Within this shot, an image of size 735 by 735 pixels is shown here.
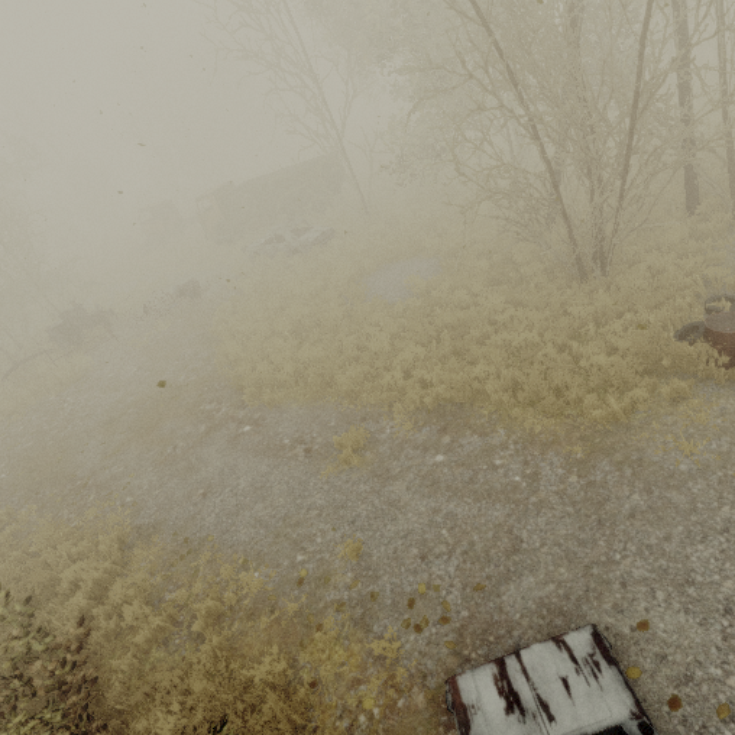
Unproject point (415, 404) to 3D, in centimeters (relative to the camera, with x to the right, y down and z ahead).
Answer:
(102, 74, 936)

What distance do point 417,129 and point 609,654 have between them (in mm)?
17334

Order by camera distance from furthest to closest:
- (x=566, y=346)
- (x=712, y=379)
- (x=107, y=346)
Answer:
(x=107, y=346) > (x=566, y=346) > (x=712, y=379)

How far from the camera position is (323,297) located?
579 inches

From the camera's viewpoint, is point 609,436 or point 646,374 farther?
point 646,374

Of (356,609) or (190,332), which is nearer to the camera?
(356,609)

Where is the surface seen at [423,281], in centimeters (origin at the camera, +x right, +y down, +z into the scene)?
(162, -244, 1299)

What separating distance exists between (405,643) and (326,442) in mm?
4441

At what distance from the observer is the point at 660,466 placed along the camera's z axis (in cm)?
619

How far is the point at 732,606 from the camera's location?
4595 mm

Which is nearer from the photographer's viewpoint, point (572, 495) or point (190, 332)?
point (572, 495)

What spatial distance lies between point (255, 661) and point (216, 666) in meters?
0.51

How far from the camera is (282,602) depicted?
6884mm

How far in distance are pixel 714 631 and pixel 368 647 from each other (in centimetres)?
389

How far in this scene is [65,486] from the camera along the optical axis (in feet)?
38.4

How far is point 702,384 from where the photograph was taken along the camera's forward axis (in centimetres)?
703

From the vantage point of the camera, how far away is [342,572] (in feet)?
22.7

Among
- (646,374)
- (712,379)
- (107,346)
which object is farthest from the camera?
(107,346)

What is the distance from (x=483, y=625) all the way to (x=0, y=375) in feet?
71.7

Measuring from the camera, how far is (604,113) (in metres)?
8.51

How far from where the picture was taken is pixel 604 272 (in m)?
10.1

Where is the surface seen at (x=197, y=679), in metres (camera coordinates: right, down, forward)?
(-2.07, 3.84, 5.88)
